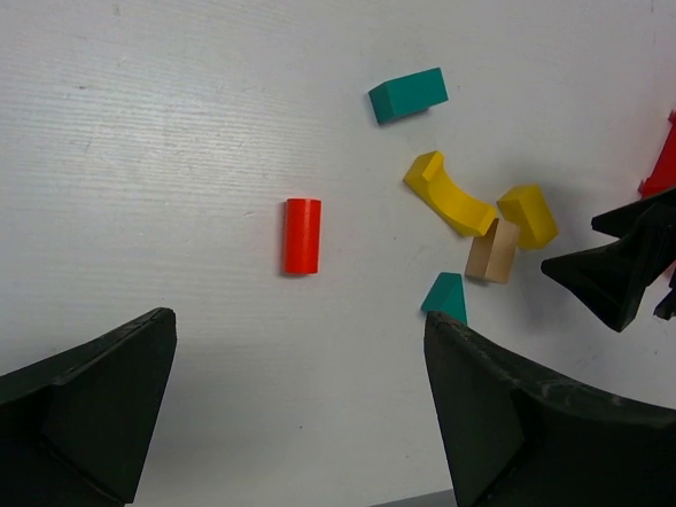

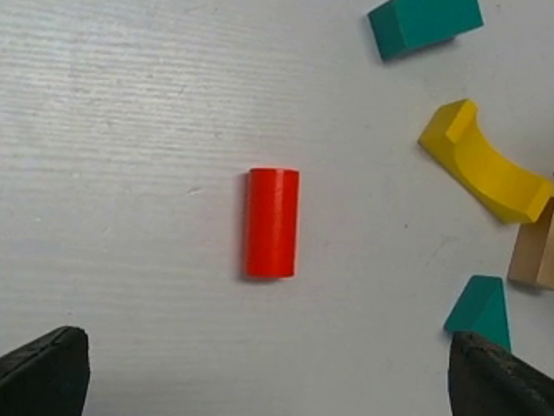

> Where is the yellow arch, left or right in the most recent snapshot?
right
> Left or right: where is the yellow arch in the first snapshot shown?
right
